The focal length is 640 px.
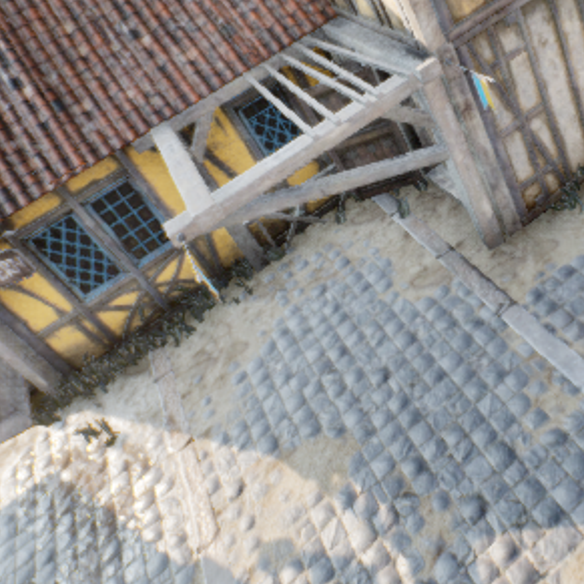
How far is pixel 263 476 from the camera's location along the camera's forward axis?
26.0 ft

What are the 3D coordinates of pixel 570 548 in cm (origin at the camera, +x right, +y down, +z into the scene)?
(241, 215, 570)

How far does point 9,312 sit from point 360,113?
594 cm

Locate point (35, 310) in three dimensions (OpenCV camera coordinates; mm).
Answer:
(-3501, 119, 10072)

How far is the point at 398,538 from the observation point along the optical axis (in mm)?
6615

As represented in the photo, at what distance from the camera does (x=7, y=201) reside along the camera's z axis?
28.8 ft

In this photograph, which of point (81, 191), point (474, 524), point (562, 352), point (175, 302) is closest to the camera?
point (474, 524)

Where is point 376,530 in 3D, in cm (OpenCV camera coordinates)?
(88, 224, 679)

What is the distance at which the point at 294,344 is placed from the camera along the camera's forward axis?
9093 millimetres

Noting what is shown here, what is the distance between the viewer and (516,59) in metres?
6.92

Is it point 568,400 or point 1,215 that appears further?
point 1,215

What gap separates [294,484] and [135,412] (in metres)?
3.06

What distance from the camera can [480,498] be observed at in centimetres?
640

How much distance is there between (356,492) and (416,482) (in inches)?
26.1

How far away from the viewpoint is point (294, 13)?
866 centimetres

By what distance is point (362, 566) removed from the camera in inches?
262

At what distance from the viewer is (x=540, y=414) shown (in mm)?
6571

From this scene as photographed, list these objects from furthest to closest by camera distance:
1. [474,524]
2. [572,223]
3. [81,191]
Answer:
1. [81,191]
2. [572,223]
3. [474,524]

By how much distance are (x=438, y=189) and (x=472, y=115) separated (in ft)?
8.75

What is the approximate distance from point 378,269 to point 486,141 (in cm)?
260

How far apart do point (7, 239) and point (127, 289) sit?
1776 millimetres

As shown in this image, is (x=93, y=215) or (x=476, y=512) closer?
(x=476, y=512)

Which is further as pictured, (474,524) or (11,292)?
(11,292)
